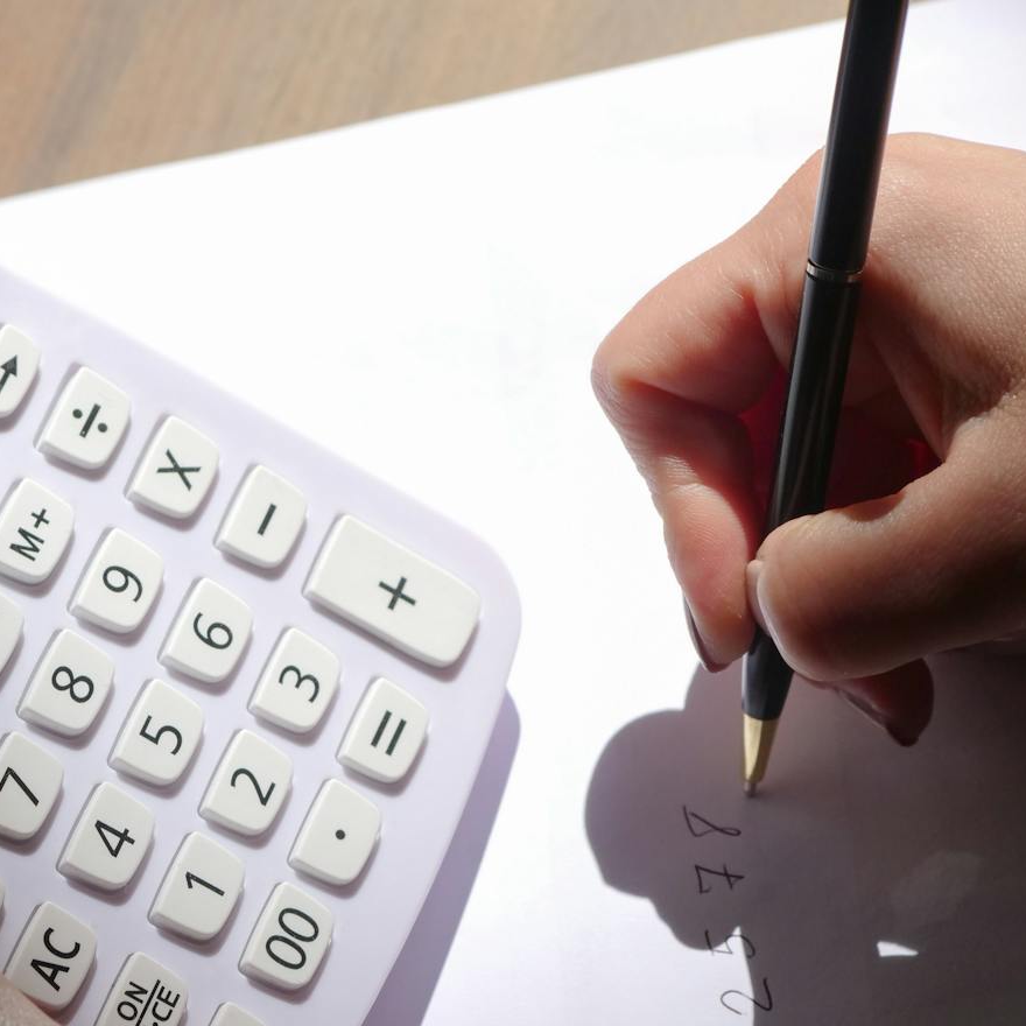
camera to the calculator keypad @ (136, 728) distance pls
Answer: about 10.4 in
Width across the white calculator button @ (392, 594), please.
Answer: about 0.5 in
